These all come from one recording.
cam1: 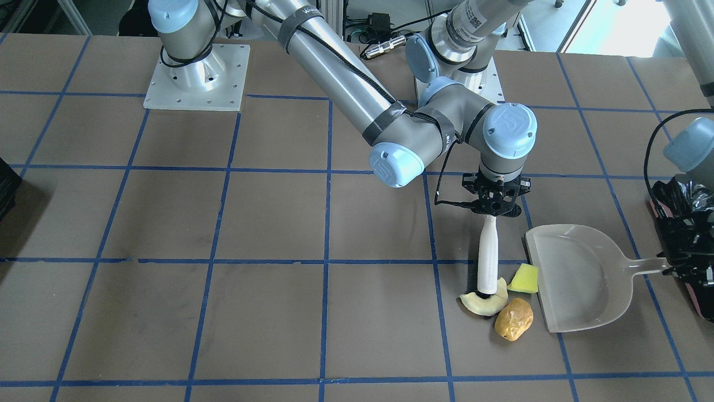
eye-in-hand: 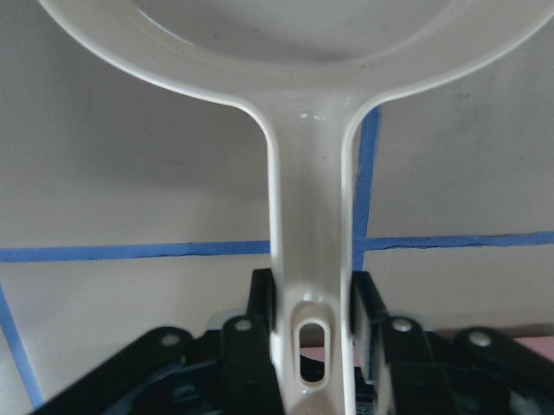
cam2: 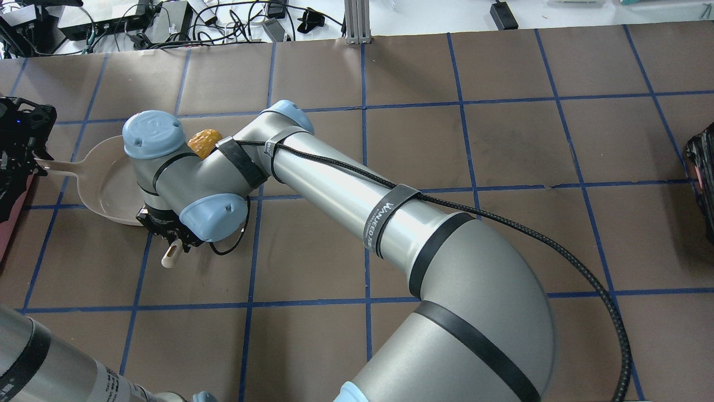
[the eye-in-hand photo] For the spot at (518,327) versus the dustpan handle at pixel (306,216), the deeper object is the spot at (518,327).
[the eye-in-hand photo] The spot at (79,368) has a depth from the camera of 27.1 cm.
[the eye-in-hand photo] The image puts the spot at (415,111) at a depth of 22.5 cm.
